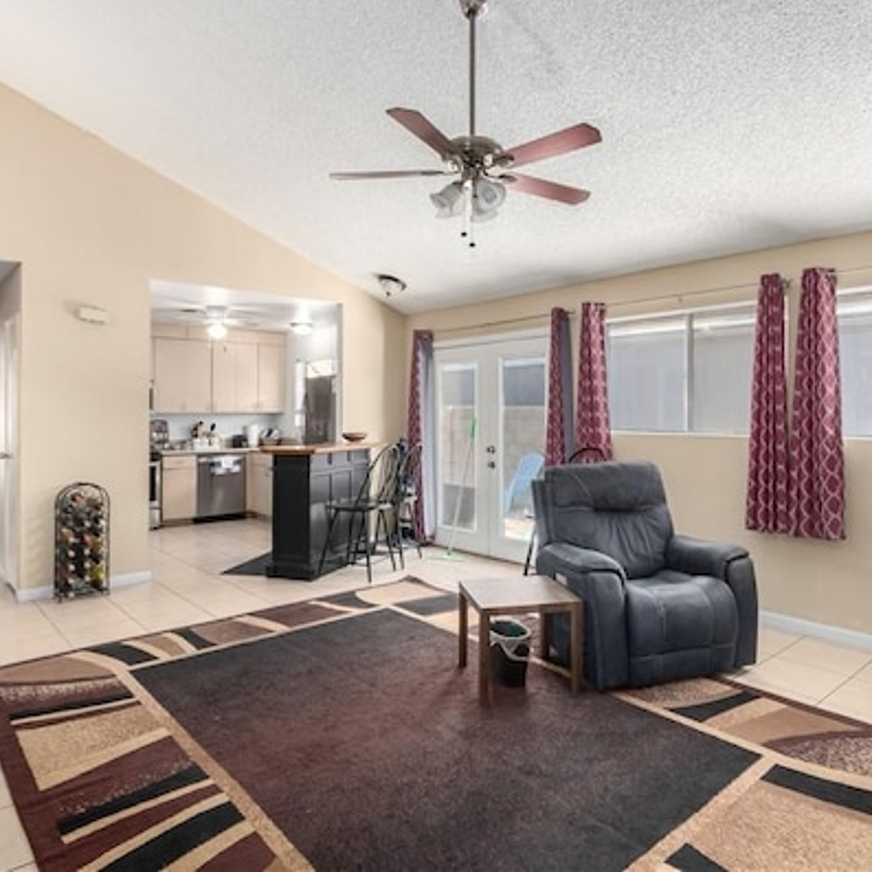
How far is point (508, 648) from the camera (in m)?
3.256
